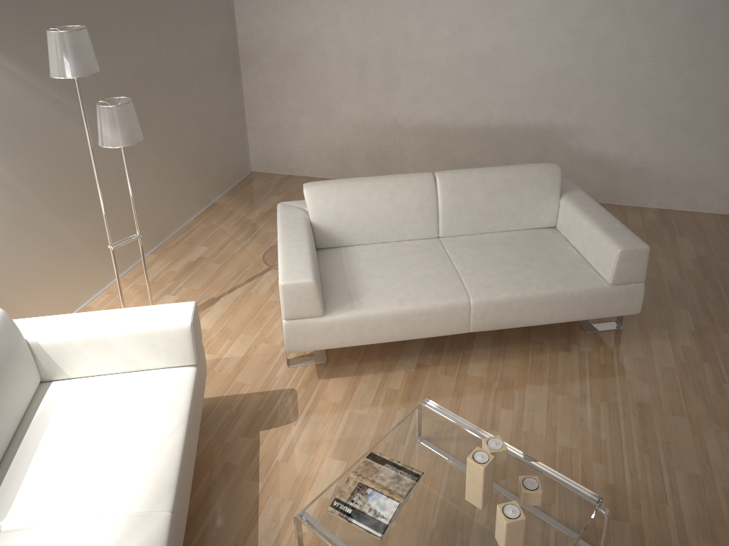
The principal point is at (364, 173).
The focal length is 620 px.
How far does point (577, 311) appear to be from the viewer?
120 inches

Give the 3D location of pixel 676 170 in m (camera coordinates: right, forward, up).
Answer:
(2.26, 4.52, 0.02)

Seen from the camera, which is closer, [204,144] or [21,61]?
[21,61]

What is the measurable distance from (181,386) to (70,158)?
1.66 meters

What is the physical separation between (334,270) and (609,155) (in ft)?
8.25

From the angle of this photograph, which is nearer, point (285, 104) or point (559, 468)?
point (559, 468)

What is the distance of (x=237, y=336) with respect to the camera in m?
3.35

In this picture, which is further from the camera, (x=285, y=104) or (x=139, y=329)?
(x=285, y=104)

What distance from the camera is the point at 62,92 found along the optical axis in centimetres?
337

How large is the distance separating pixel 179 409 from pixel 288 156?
3276mm

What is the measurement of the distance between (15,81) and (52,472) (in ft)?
6.22

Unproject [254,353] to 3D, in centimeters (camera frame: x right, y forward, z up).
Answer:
(-57, 321, -93)

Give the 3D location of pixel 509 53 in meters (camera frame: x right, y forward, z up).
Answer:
(1.06, 4.56, 0.88)

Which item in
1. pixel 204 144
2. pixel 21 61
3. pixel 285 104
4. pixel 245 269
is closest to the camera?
pixel 21 61

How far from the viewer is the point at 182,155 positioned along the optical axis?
4.52 meters

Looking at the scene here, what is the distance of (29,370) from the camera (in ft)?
7.82

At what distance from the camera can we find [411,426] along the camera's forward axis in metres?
2.39

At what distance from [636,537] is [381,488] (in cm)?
95

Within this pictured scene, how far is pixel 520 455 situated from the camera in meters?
2.24

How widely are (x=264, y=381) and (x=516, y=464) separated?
1.30 meters

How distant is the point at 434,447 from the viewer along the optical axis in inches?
90.1

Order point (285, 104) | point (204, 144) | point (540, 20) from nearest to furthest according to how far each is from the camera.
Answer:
point (540, 20), point (204, 144), point (285, 104)

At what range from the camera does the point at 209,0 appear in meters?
4.70
